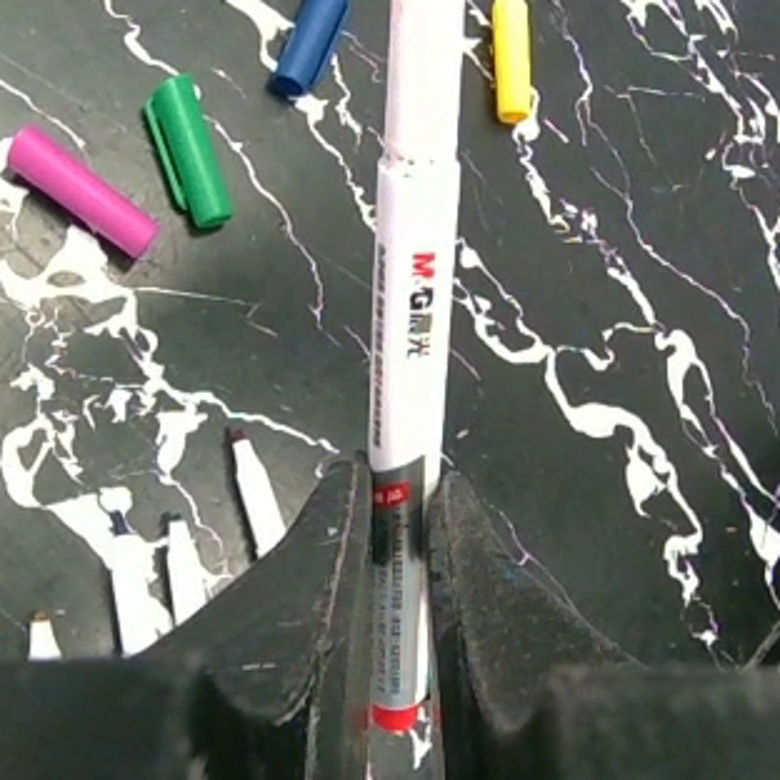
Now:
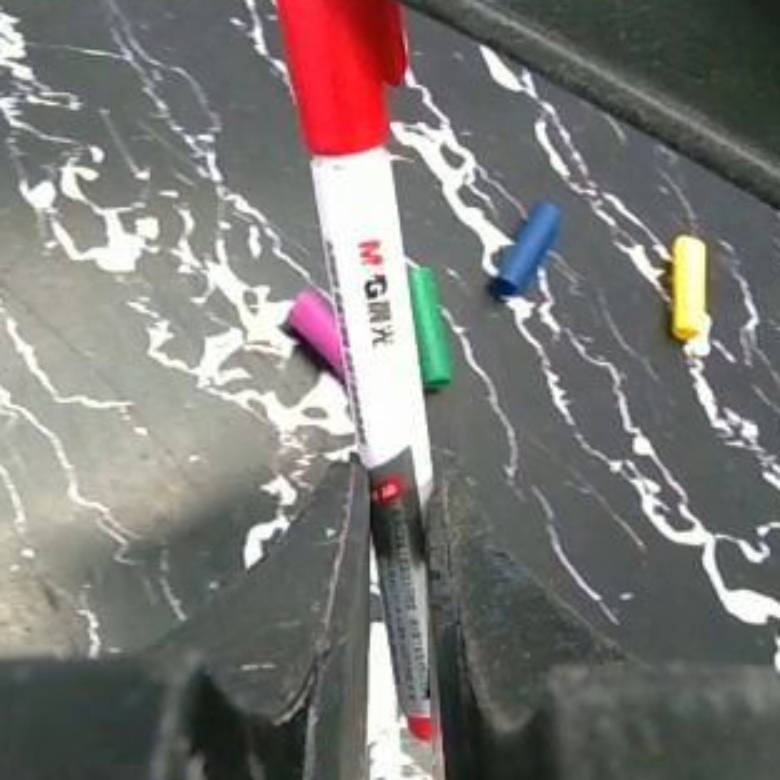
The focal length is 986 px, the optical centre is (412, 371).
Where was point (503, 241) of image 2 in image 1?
[281, 23]
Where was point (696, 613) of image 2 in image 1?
[539, 438]
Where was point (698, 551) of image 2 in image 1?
[539, 369]
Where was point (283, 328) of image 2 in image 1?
[6, 176]
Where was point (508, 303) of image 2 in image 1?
[297, 105]
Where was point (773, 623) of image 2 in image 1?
[622, 433]
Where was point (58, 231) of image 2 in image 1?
out of view
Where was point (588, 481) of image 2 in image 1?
hidden
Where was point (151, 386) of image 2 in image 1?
out of view
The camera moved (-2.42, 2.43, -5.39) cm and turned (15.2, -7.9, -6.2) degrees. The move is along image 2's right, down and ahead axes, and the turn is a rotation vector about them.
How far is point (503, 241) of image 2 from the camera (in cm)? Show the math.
Same point in image 1: (281, 23)
Lens distortion: small
Corrected for the turn = (281, 23) rotated by (-15.2, 7.9, 6.2) degrees = (444, 295)
Disparity in x = 444 - 503 = -59 px
Pixels from centre = 444 - 412 = 32 px
Depth = (focal length * move right - pixels from centre * move ahead) / disparity = (986 * (-2.42) - 32 * (-5.39)) / (-59) = (-2386.12 - (-172.48)) / (-59) = -2213.64 / (-59) = 37.5 cm
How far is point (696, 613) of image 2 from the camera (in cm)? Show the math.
Same point in image 1: (539, 438)
Lens distortion: small
Corrected for the turn = (539, 438) rotated by (-15.2, 7.9, 6.2) degrees = (669, 741)
Disparity in y = 741 - 613 = 128 px
Pixels from centre = 741 - 371 = 370 px
Depth = (focal length * move down - pixels from centre * move ahead) / disparity = (986 * 2.43 - 370 * (-5.39)) / 128 = (2395.98 - (-1994.3)) / 128 = 4390.28 / 128 = 34.3 cm
